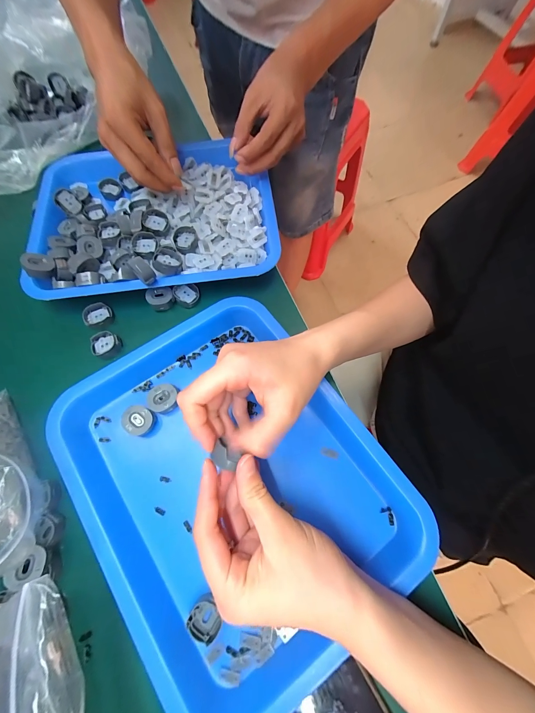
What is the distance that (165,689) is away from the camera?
0.599 ft

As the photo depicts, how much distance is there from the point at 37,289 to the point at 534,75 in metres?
2.030

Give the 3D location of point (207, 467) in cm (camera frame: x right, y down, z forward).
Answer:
(-4.0, 7.4, 18.2)

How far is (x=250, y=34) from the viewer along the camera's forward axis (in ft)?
1.471

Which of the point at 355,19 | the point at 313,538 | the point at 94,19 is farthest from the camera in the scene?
the point at 355,19

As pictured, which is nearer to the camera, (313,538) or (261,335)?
(313,538)

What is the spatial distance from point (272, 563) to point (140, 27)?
69.8cm

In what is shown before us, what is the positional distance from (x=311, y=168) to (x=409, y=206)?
1.024 metres

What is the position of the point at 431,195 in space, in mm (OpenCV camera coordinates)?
(814, -805, 1366)

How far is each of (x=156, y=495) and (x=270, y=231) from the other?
297mm

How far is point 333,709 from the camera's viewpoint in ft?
0.623

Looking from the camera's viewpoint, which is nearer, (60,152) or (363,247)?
(60,152)

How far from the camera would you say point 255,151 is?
30.0cm

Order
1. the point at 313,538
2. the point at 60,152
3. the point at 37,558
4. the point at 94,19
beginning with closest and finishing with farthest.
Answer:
the point at 313,538
the point at 37,558
the point at 94,19
the point at 60,152

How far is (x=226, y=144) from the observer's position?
14.39 inches

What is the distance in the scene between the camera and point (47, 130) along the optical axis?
0.383 meters

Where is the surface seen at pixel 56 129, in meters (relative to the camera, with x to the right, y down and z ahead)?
(-0.296, -0.319, 0.384)

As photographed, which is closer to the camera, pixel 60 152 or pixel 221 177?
pixel 221 177

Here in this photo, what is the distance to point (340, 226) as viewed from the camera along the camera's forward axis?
1088 millimetres

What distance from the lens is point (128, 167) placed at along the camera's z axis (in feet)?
0.971

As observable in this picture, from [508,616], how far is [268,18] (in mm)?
1450

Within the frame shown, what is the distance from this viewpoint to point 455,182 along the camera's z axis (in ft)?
4.577

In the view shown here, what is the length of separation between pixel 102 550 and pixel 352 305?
108.0 centimetres
